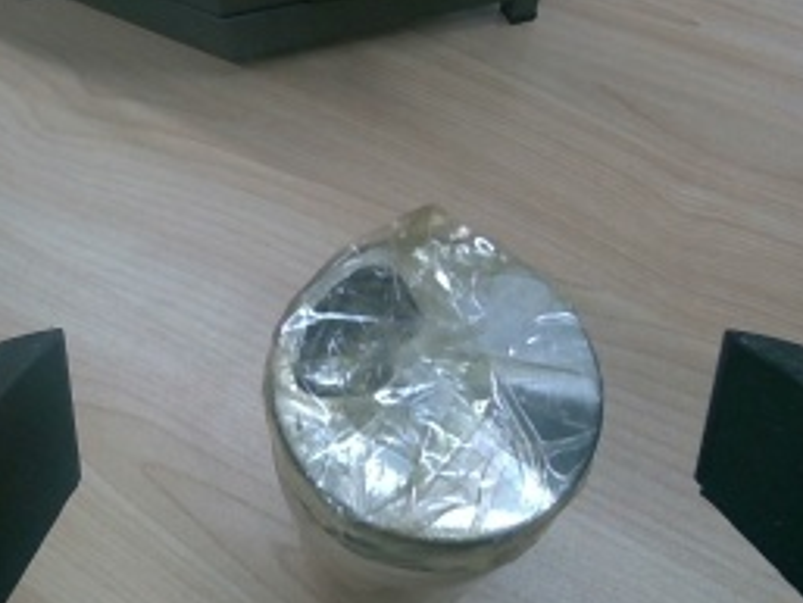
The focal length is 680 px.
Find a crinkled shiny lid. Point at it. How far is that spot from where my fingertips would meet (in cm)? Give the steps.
Where the fingertips would meet: at (380, 349), depth ≈ 11.2 cm
Crinkled shiny lid: at (429, 404), depth ≈ 10.3 cm
Ahead = object depth - fingertip depth = 10.3 - 11.2 = -0.9 cm
Right of the fingertips ≈ 0.7 cm
Down from the fingertips ≈ 0.8 cm
Total distance = √(ahead² + right² + down²) = √((-0.9)² + 0.7² + 0.8²) = 1.4 cm
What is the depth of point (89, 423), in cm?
21.5
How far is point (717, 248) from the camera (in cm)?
23.9
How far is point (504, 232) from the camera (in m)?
0.246
